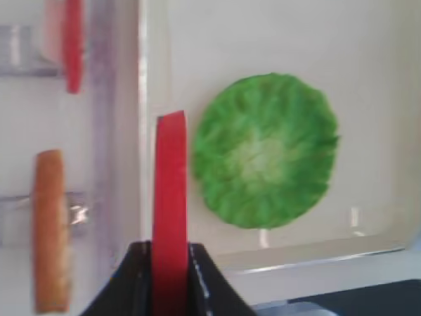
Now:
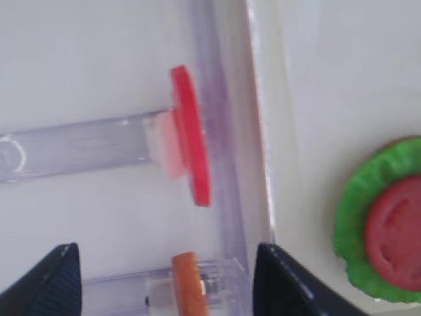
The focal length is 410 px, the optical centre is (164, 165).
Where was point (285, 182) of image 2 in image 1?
[154, 113]
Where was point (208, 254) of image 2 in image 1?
[78, 181]
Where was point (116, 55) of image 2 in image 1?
out of view
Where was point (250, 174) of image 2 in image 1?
[122, 102]
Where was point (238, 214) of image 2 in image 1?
[110, 140]
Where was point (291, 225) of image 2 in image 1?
hidden
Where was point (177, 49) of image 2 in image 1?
out of view
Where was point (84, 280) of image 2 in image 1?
out of view
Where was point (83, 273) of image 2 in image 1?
out of view
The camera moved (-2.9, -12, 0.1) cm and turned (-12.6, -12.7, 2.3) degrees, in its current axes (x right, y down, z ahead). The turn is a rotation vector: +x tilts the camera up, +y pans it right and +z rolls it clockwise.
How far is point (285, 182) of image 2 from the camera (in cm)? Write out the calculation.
Same point in image 1: (154, 113)
Lens distortion: small
Without the rotation = (154, 113) rotated by (12.6, 12.7, -2.3) degrees = (244, 13)
Shift in y = 13 - 182 = -169 px
Pixels from centre = 13 - 165 = -152 px
Depth = (focal length * move down - pixels from centre * move ahead) / shift = (410 * (-12) - (-152) * 0.1) / (-169) = (-4920 - (-15.2)) / (-169) = -4904.8 / (-169) = 29.0 cm
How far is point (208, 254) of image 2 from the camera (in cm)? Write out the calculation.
Same point in image 1: (78, 181)
Lens distortion: small
Without the rotation = (78, 181) rotated by (12.6, 12.7, -2.3) degrees = (169, 92)
Shift in y = 92 - 254 = -162 px
Pixels from centre = 92 - 165 = -73 px
Depth = (focal length * move down - pixels from centre * move ahead) / shift = (410 * (-12) - (-73) * 0.1) / (-162) = (-4920 - (-7.3)) / (-162) = -4912.7 / (-162) = 30.3 cm
